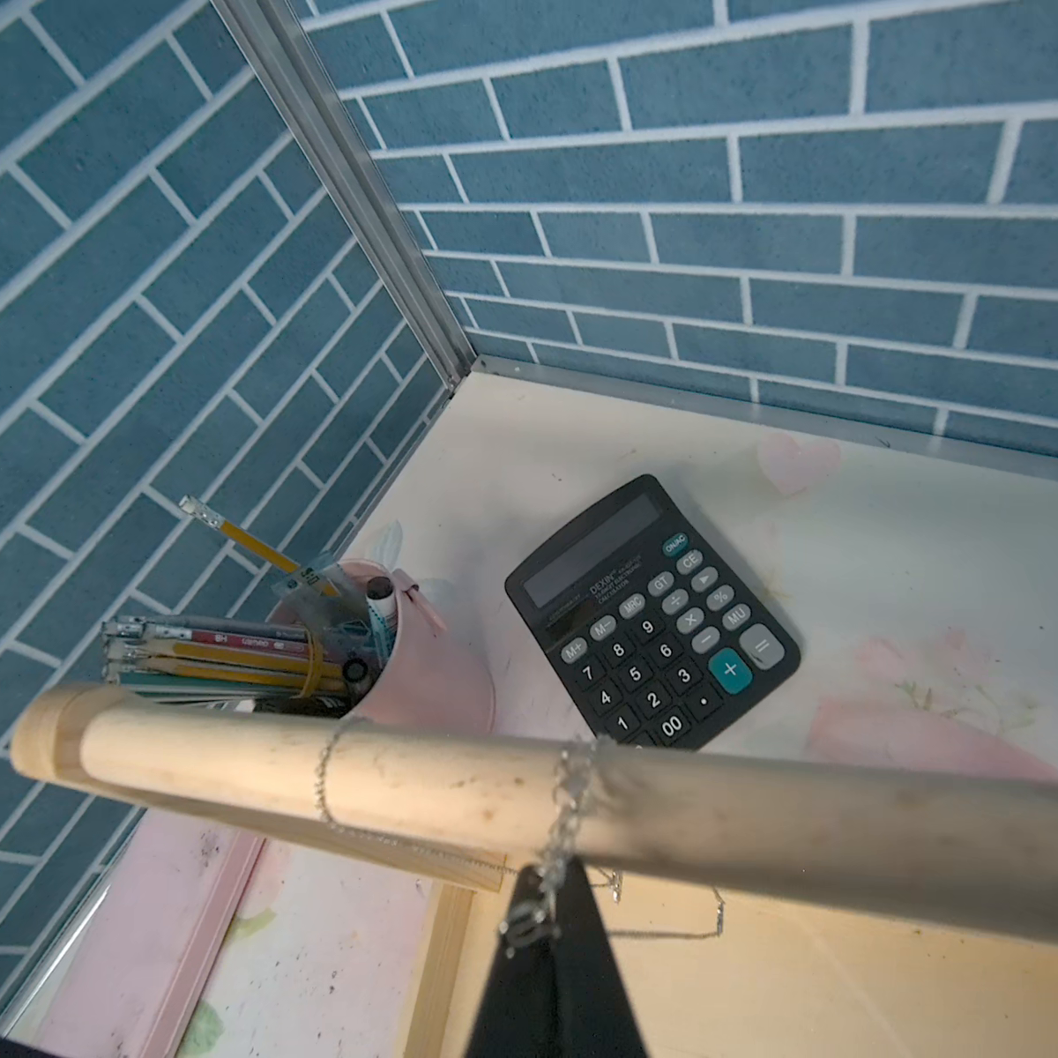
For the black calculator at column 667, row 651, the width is 12 cm.
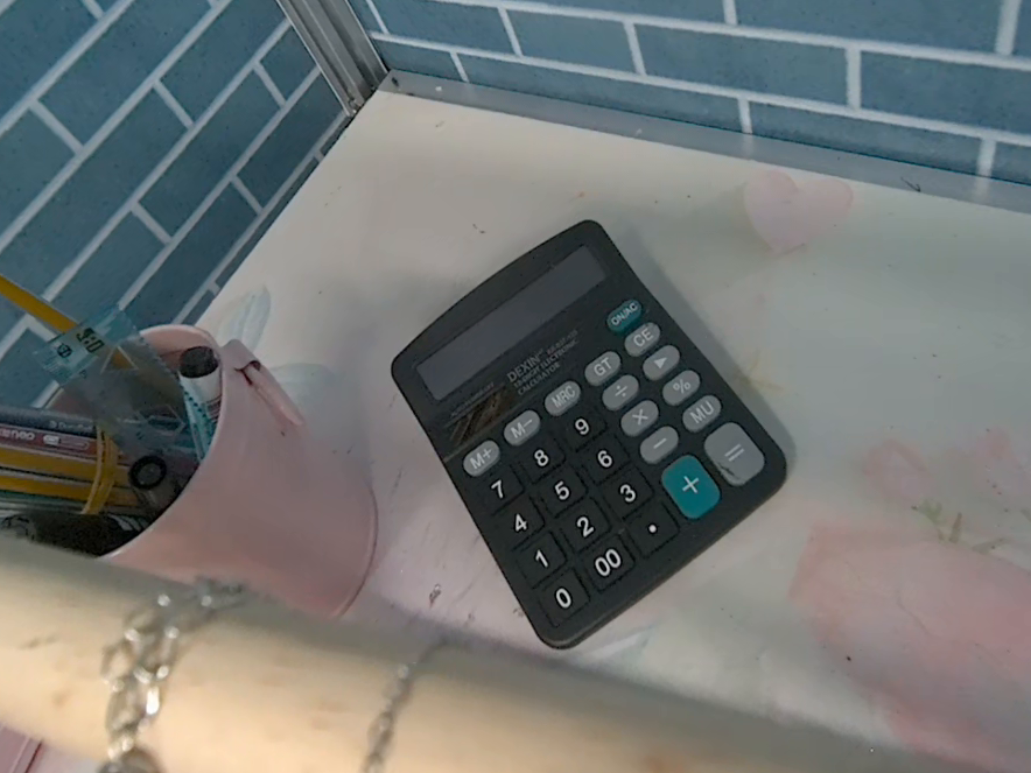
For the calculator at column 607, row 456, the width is 12 cm.
